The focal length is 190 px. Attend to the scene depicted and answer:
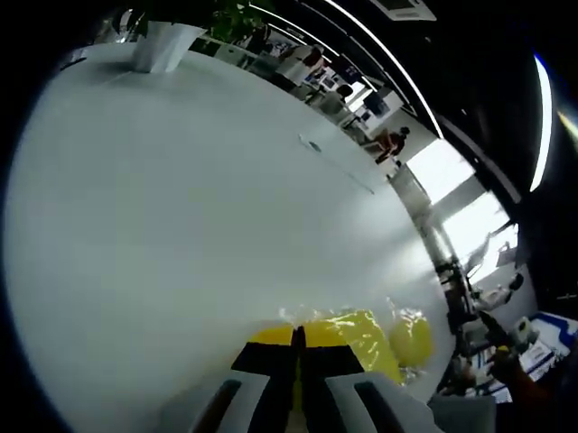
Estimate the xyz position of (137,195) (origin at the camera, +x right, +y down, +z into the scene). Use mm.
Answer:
(-128, -32, 109)

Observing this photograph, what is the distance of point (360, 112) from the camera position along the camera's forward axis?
289.4 cm

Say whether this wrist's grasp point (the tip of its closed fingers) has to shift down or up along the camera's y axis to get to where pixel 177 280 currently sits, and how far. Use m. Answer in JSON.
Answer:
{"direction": "up", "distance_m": 0.021}

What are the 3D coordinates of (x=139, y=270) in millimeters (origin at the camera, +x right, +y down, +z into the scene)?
(-102, 22, 89)

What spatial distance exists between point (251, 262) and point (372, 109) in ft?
12.33

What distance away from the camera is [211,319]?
107mm

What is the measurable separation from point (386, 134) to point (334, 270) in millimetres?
2952

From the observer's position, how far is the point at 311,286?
7.14 inches

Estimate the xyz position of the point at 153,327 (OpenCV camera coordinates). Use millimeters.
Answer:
(-86, 54, 79)

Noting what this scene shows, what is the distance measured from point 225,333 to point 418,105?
643.5 cm

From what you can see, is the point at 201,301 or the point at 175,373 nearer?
the point at 175,373

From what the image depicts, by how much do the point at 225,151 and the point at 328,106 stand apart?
8.198 feet

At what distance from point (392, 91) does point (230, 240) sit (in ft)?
21.90

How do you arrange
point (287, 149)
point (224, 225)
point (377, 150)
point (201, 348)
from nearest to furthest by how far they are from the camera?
1. point (201, 348)
2. point (224, 225)
3. point (287, 149)
4. point (377, 150)

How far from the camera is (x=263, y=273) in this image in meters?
0.15

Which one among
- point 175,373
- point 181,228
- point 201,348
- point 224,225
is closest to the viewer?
point 175,373

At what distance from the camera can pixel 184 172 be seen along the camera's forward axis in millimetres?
151

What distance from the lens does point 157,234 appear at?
11.0 centimetres

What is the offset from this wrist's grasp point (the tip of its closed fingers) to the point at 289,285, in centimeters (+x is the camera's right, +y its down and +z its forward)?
(-0.6, -0.6, 4.1)

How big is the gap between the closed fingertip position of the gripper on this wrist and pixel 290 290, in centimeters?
3.9

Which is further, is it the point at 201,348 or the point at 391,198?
the point at 391,198

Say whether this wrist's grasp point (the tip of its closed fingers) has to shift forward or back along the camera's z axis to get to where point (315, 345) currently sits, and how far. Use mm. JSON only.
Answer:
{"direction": "back", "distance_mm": 44}

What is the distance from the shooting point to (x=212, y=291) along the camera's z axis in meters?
0.12

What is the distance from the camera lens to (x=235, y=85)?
37.9 cm

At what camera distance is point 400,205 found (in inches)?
31.77

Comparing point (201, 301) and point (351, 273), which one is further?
point (351, 273)

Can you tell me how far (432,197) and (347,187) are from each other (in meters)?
5.02
